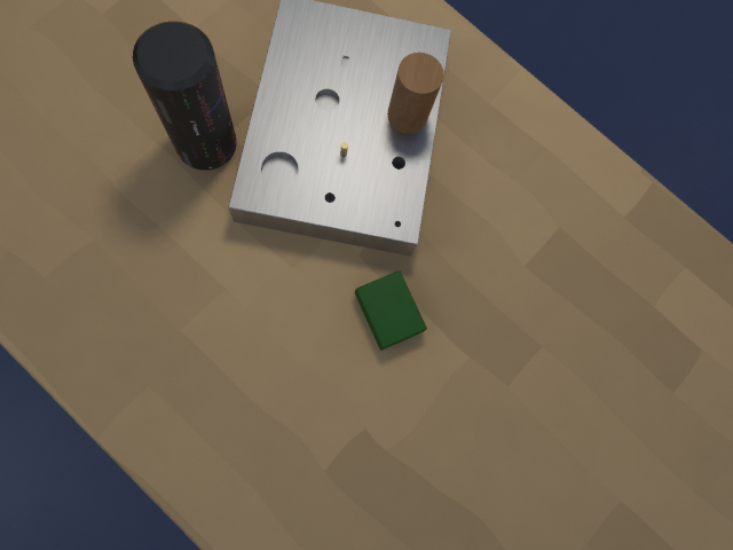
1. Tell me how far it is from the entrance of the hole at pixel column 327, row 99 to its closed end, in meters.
0.009
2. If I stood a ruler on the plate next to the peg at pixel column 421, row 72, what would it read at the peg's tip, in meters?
0.063
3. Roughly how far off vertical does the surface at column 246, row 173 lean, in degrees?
90
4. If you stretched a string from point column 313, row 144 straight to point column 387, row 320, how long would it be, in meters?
0.159
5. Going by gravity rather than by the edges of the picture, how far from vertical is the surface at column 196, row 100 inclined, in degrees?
0
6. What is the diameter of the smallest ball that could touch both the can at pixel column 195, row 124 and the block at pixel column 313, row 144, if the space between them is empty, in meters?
0.013
